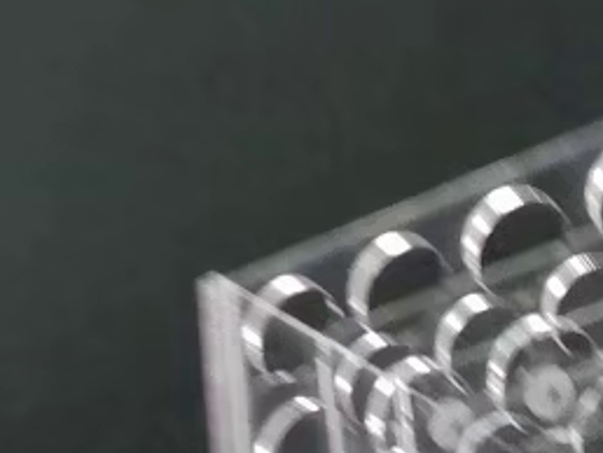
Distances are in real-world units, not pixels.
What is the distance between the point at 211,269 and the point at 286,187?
0.099 feet

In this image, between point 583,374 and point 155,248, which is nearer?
point 583,374

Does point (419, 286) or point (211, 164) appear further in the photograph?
point (211, 164)

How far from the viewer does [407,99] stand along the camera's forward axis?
0.37m

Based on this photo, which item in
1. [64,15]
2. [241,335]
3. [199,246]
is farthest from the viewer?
[64,15]

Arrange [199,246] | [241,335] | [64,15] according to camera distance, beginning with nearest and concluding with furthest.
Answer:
[241,335] → [199,246] → [64,15]

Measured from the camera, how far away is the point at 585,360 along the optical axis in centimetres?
31.1

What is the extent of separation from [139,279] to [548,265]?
12.8 centimetres

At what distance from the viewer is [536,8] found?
359 millimetres

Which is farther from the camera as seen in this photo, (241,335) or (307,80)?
(307,80)

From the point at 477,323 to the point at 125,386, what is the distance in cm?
11.2

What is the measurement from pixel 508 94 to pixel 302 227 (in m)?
0.07

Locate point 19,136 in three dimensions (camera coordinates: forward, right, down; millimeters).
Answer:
(450, -89, -29)

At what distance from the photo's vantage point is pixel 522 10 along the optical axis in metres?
0.36

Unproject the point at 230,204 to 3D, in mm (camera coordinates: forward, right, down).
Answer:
(392, -20, -6)

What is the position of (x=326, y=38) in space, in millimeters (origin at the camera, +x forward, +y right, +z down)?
(395, 7, -52)

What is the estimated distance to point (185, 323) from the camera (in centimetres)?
38.5

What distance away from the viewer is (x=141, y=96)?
42.6cm

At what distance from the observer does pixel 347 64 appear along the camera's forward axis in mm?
387

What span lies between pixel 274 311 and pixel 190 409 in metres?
0.09

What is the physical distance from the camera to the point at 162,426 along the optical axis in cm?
37.7

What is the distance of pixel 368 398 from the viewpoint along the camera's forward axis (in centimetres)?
32.4
